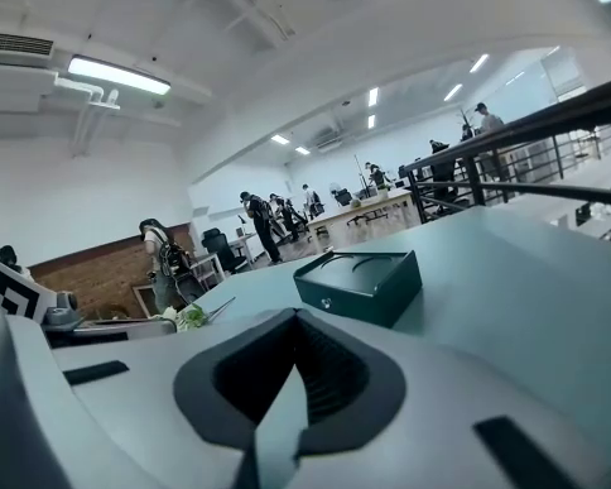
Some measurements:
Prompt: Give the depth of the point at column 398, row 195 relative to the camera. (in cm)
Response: Around 184.5 cm

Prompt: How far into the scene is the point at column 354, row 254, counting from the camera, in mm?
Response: Around 455 mm

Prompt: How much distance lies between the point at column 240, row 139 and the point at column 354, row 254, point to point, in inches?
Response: Around 112.8 in

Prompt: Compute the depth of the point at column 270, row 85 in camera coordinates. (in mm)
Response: Around 2167 mm

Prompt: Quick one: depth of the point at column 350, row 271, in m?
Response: Around 0.383 m

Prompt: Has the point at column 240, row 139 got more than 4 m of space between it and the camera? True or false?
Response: False

